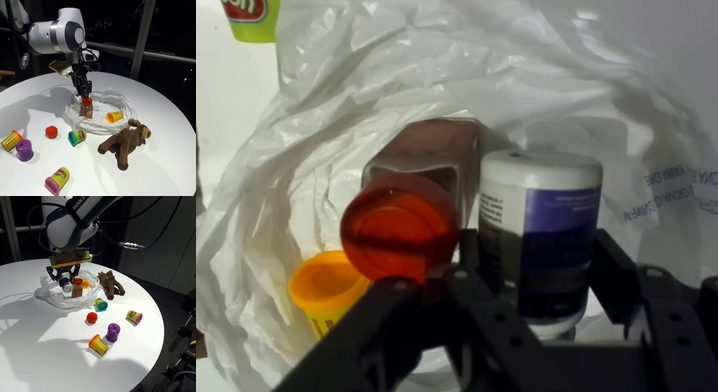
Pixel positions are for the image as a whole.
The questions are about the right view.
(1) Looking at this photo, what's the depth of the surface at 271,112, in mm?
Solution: Approximately 189 mm.
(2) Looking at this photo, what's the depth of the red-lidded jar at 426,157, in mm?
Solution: Approximately 170 mm.
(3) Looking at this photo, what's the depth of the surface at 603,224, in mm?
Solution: Approximately 237 mm.
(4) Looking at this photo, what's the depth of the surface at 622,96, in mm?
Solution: Approximately 194 mm.
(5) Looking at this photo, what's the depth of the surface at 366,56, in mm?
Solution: Approximately 169 mm.
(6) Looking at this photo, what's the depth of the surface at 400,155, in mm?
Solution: Approximately 172 mm.
